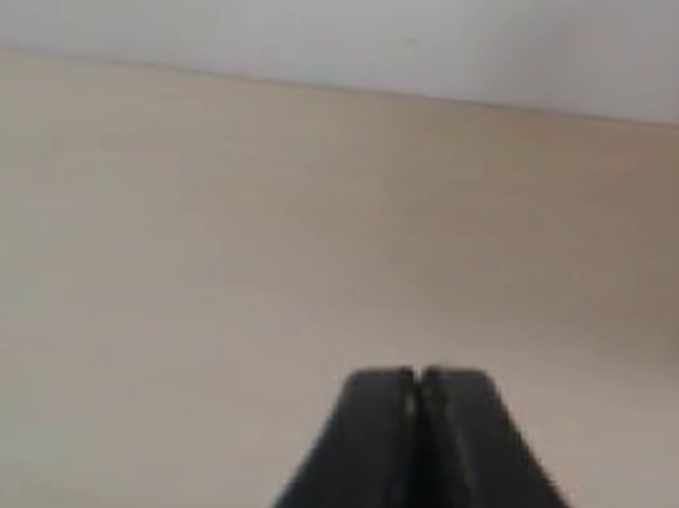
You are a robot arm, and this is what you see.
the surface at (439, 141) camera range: 62.1 cm
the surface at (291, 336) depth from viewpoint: 47.5 cm
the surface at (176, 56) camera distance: 67.0 cm
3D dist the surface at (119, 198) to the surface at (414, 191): 13.5 cm
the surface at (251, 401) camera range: 44.0 cm
